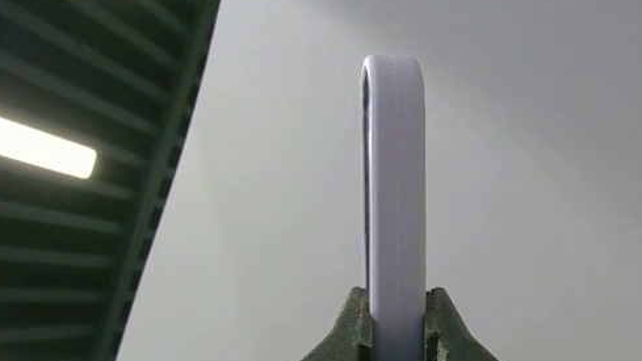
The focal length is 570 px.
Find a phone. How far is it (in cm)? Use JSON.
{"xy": [394, 142], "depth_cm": 11.3}
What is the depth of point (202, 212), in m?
0.891
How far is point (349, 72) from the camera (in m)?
0.846
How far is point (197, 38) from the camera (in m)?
3.226
